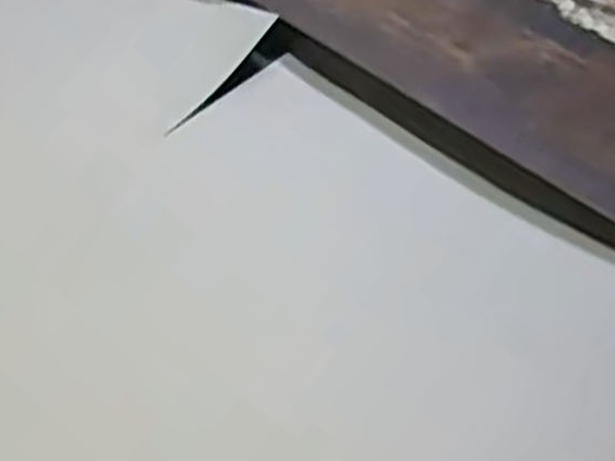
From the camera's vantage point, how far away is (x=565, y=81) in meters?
0.817

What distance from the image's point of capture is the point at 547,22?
87.9 centimetres

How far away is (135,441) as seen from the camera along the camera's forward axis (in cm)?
75.9

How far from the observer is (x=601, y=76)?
0.829 metres

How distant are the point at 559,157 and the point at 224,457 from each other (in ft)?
1.196

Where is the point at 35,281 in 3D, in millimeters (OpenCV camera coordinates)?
(-242, 46, 750)

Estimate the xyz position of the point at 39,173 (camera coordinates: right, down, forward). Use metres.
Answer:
(-0.239, -0.050, 0.750)

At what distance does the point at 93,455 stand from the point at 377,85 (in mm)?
400

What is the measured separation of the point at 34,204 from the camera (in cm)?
74.9

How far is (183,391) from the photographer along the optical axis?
2.493ft

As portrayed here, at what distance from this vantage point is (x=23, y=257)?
29.42 inches

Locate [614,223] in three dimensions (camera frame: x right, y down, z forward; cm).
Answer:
(20.8, -0.6, 67.1)

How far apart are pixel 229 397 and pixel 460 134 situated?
0.948 feet

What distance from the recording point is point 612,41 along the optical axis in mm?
853

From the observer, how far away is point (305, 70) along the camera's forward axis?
786 mm
